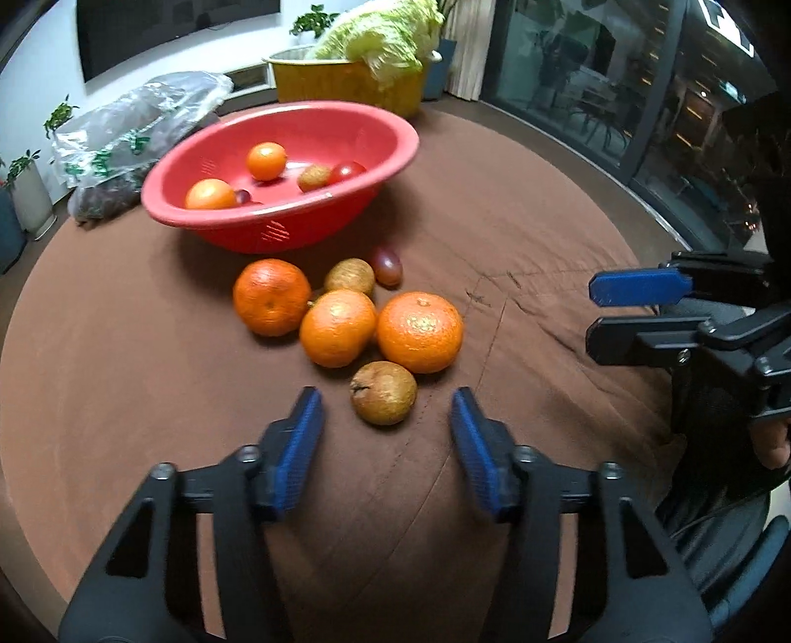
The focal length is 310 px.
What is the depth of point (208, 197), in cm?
16.2
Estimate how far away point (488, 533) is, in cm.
10.0
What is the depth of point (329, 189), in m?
0.133
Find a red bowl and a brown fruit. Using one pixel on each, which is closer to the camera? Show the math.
Red bowl: pixel (328, 132), depth ≈ 23.9 cm
Brown fruit: pixel (383, 387), depth ≈ 11.5 cm
Comparison: 11.5 < 23.9
Closer to the camera: brown fruit
